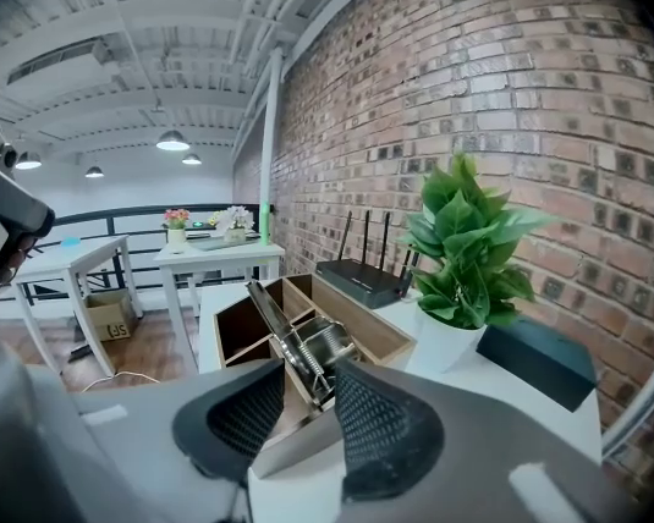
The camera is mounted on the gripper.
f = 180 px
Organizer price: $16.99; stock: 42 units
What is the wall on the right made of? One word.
Brick
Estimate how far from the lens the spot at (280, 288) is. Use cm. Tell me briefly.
Roughly 27.1 cm from the viewpoint.
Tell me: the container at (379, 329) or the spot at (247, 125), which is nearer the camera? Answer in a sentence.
The container at (379, 329) is closest.
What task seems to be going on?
The gripper seems to be picking up or placing a metallic item at the wooden organizer box.
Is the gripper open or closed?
The gripper is open, with a gap between its fingers.
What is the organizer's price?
$16.99
